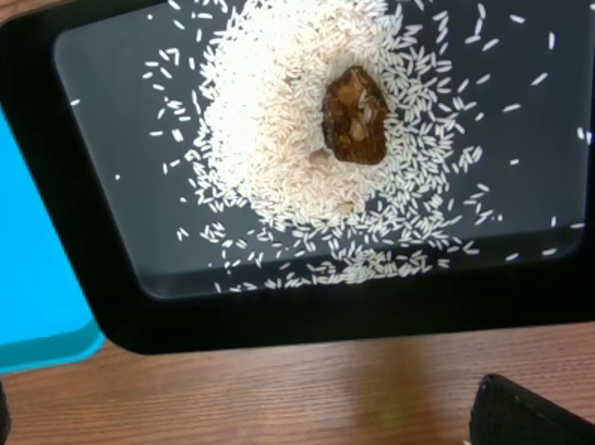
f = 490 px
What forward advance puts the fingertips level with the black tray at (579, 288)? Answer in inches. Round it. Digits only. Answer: 5
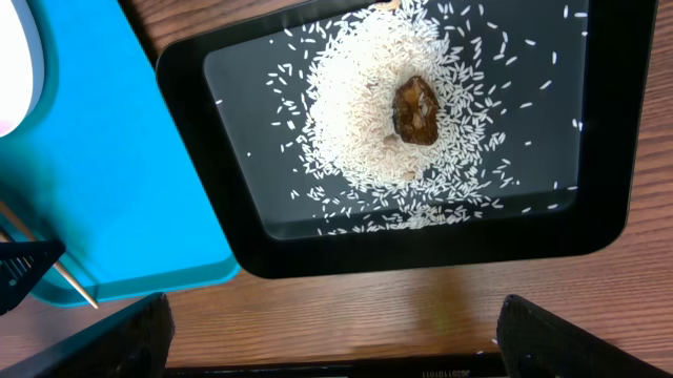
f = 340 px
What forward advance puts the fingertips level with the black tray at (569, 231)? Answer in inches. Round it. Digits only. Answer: 5
